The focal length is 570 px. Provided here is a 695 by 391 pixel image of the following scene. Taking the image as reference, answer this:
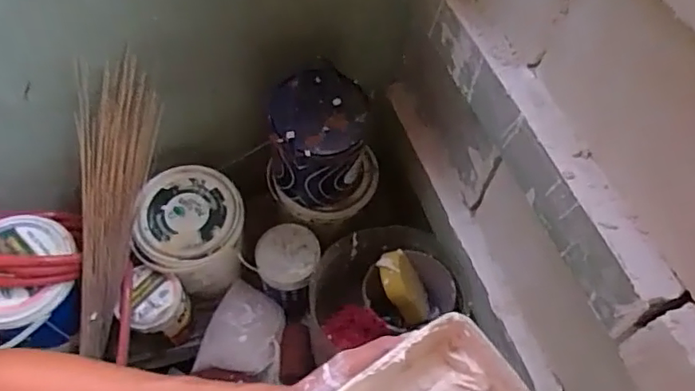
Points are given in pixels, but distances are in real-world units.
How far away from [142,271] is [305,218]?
276mm

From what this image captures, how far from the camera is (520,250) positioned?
2.628ft

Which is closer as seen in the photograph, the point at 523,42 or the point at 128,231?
the point at 523,42

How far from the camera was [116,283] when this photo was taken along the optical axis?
0.86 meters

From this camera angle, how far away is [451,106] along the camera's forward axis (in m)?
0.86

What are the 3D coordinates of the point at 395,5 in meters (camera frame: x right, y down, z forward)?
(0.071, -0.282, 0.850)

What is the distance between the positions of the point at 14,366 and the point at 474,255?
2.037 ft

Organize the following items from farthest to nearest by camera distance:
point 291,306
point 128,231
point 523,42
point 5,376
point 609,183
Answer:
point 291,306 → point 128,231 → point 523,42 → point 609,183 → point 5,376

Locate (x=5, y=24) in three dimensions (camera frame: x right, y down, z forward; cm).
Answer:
(-42.2, -21.1, 69.5)

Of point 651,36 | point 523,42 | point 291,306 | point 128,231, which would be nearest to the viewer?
point 651,36

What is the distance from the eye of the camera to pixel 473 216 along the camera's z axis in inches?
33.61

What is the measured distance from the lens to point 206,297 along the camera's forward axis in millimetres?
1036

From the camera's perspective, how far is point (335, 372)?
1.412 feet

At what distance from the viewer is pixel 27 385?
0.40 meters

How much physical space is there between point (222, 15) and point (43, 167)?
0.36m

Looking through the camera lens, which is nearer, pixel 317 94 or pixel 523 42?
pixel 523 42

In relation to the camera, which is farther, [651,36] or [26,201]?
[26,201]

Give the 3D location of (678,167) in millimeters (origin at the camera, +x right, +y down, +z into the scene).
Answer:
(293, -25, 510)

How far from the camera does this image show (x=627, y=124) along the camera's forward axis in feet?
1.83

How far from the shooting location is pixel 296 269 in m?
0.91

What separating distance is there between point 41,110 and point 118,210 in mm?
171

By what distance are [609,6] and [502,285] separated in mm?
402

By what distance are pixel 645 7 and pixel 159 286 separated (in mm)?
743
